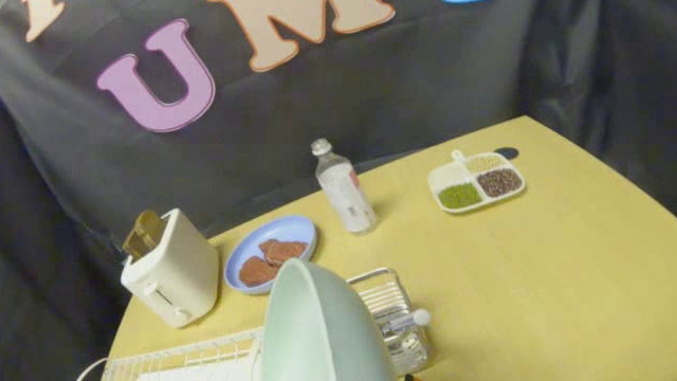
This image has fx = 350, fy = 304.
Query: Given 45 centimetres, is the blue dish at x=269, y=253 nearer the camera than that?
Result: No
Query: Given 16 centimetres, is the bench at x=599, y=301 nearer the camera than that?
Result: No
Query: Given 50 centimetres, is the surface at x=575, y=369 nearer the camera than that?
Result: Yes
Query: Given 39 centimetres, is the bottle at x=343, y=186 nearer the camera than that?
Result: No
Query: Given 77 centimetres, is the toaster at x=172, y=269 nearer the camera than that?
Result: Yes
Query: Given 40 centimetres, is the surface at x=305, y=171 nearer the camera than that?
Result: No
